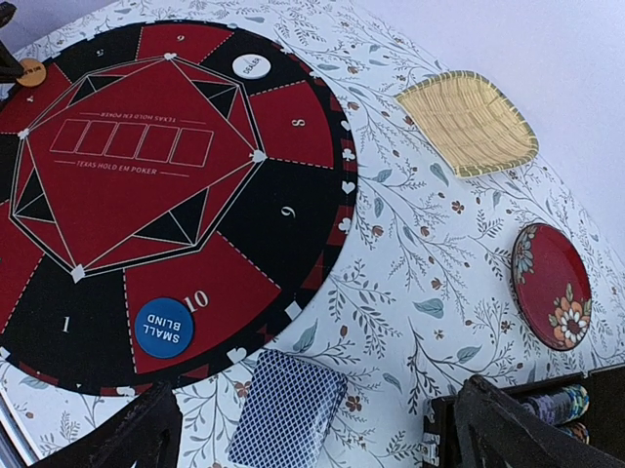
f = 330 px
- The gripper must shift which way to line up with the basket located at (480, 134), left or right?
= right
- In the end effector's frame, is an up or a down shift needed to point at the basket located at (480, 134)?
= up
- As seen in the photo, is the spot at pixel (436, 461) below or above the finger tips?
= below
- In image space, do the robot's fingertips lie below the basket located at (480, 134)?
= yes
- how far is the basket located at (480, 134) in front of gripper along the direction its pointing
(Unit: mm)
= 362
